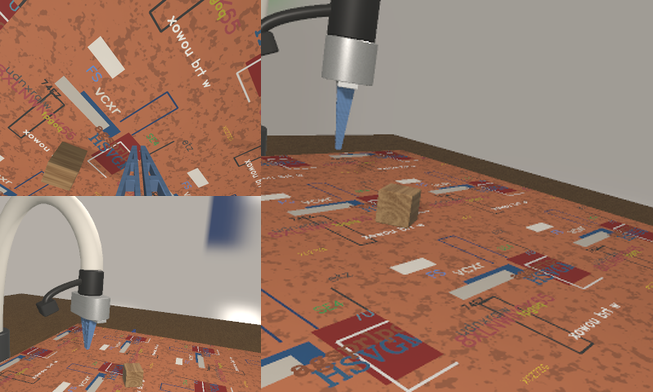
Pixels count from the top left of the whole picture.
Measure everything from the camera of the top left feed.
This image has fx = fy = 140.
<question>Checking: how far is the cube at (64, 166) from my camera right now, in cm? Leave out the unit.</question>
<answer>16.6</answer>
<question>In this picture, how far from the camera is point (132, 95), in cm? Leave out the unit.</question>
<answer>16.9</answer>
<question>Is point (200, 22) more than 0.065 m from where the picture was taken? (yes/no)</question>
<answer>yes</answer>
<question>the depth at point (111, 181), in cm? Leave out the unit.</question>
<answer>22.7</answer>
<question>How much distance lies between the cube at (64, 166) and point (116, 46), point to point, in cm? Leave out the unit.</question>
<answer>15.5</answer>
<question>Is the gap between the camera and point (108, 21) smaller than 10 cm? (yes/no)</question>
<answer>no</answer>
